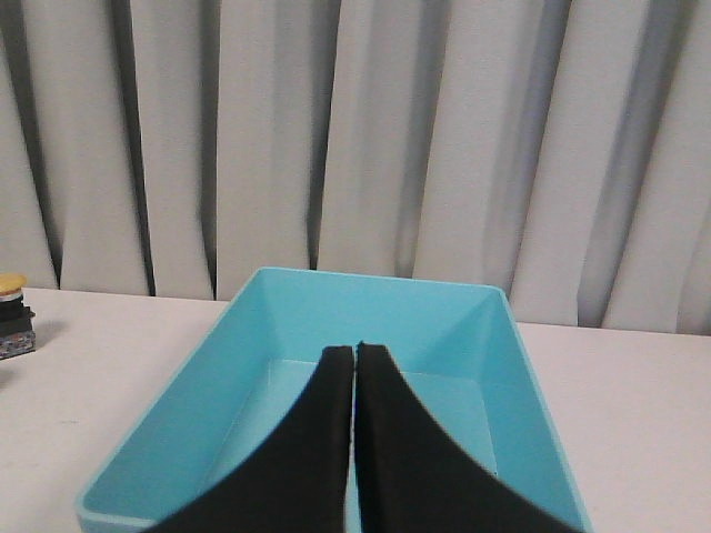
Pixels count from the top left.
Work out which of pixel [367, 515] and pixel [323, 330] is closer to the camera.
Pixel [367, 515]
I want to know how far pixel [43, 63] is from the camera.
601 mm
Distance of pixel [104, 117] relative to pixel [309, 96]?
230 mm
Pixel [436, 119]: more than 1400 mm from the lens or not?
No
